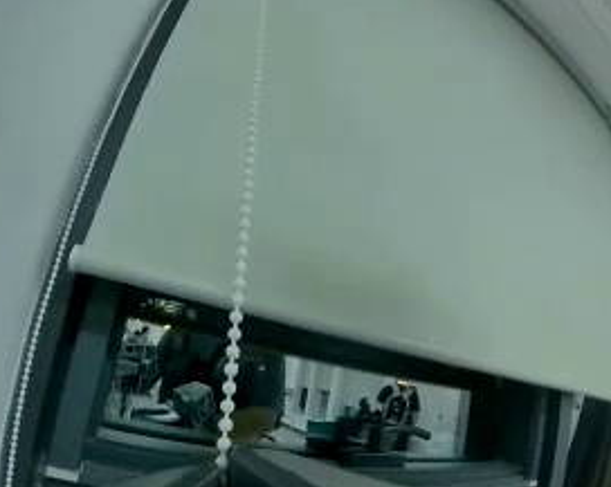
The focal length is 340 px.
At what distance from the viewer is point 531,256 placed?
21.40 inches

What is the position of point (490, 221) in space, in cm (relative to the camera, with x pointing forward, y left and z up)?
(50.6, -27.7, 3.8)

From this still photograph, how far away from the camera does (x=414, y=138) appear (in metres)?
0.471

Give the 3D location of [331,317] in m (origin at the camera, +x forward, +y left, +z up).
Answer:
(0.318, -0.026, -0.069)

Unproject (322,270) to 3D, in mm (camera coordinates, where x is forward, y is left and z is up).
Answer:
(331, -17, -26)

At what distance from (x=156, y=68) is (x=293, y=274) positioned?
0.258m

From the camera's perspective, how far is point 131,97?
12.15 inches

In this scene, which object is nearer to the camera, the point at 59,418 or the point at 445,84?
the point at 59,418

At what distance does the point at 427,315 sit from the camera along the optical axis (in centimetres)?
38.1

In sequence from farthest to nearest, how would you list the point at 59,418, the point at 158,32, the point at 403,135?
the point at 403,135 → the point at 158,32 → the point at 59,418

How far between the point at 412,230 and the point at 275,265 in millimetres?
188

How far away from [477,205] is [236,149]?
1.181 ft

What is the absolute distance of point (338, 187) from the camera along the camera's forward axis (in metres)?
0.374

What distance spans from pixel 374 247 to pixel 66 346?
1.079 feet

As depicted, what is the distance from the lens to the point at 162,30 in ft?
1.148

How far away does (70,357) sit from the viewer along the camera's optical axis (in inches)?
9.93

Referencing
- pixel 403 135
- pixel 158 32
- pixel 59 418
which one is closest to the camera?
pixel 59 418

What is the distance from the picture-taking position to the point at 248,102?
1.168ft

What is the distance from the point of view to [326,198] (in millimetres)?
362

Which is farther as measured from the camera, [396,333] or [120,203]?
[396,333]

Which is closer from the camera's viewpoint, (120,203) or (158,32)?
(120,203)

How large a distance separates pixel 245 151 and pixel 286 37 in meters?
0.203

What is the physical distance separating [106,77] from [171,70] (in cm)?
6.8
